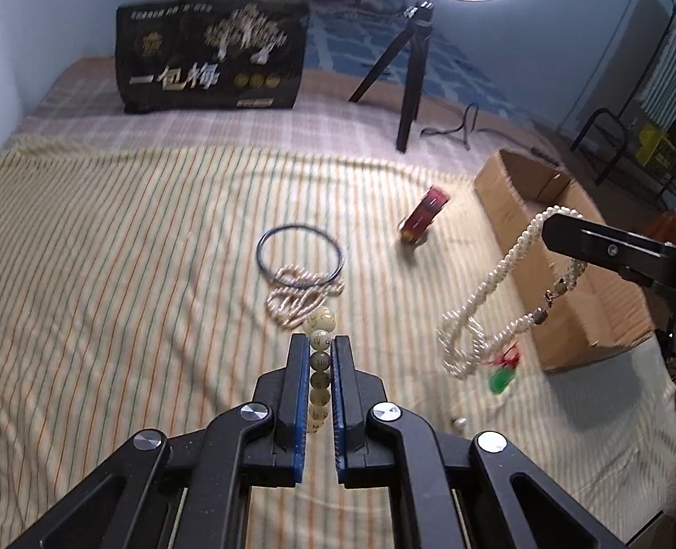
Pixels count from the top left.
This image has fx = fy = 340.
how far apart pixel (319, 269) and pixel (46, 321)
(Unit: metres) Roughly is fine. About 0.23m.
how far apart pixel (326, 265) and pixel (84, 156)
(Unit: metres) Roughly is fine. About 0.29m.
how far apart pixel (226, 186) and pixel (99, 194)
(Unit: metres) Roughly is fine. About 0.13m.
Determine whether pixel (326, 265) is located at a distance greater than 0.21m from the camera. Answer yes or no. Yes.
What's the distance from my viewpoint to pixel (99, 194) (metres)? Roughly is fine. About 0.26m.
